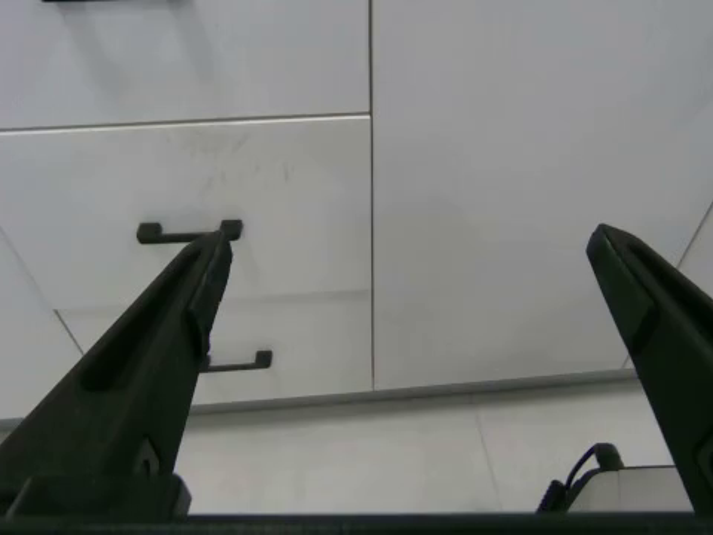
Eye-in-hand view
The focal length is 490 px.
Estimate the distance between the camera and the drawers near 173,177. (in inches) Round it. The depth is 19 inches.
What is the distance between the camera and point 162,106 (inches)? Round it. Approximately 17 inches.
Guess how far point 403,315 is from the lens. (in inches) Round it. 24 inches.
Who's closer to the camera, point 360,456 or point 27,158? The nearer one is point 27,158.
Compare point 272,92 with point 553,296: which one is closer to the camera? Point 272,92 sits closer.
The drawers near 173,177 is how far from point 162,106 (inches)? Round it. Somewhere around 3 inches.
